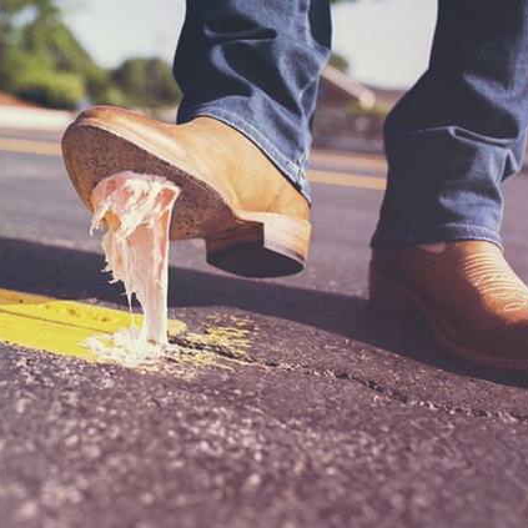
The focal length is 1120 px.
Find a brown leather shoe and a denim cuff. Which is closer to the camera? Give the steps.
Brown leather shoe: pixel (205, 181), depth ≈ 100.8 cm
Denim cuff: pixel (257, 140), depth ≈ 113.6 cm
Compare the depths: 100.8 < 113.6
Answer: brown leather shoe
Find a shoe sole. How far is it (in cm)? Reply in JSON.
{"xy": [192, 206], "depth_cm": 103.1}
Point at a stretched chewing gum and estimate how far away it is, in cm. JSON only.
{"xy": [137, 244], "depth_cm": 103.1}
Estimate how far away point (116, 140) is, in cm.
96.9
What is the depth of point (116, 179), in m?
1.00
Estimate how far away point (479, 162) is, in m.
1.20
